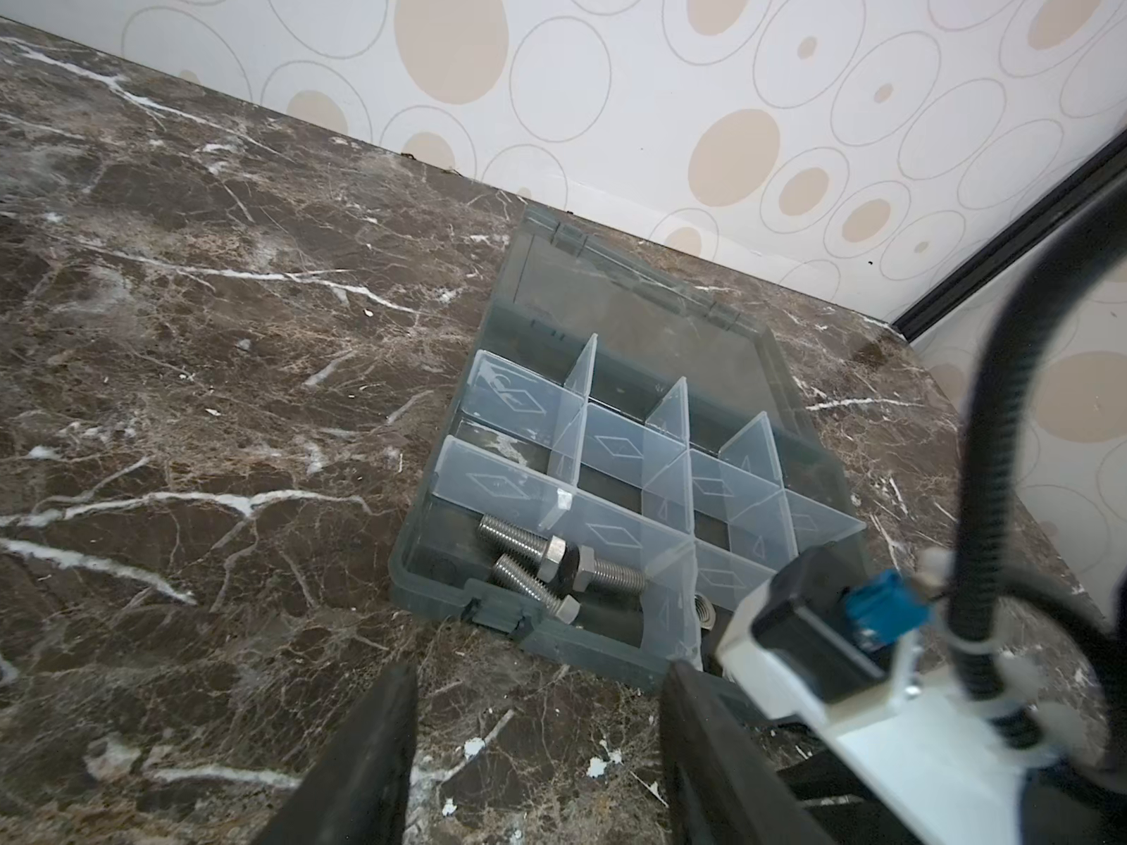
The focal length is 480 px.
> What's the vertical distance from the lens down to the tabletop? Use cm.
about 25.5 cm
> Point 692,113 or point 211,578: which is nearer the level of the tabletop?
point 211,578
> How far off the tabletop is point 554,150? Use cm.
about 3.6 cm
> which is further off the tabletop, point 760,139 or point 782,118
point 782,118
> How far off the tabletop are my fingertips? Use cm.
about 15.7 cm
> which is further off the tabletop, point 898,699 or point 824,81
point 824,81
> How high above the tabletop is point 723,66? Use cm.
about 16.4 cm
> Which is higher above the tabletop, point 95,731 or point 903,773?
point 903,773
